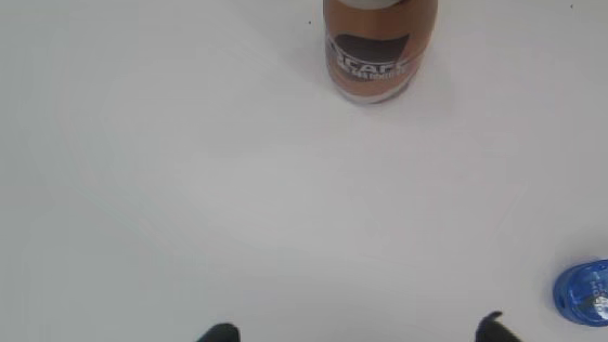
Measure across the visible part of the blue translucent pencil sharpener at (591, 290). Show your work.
Actual size ≈ 3.5 cm
Endpoints: (585, 264), (599, 325)
Apparent size = sqrt((599 - 585)^2 + (325 - 264)^2) = 63 px
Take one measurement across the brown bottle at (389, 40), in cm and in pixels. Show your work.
Actual size ≈ 5.1 cm
Endpoints: (326, 40), (428, 40)
Apparent size = 428 - 326 = 102 px
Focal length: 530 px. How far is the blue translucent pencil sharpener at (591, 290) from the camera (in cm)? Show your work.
Depth = focal length * actual size / apparent size = 530 * 3.5 / 63 = 29.4 cm
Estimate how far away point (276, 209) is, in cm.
32.9
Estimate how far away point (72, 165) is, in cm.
33.1
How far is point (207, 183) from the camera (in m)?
0.33
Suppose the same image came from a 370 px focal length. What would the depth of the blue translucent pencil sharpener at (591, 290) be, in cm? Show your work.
Depth = focal length * actual size / apparent size = 370 * 3.5 / 63 = 20.6 cm
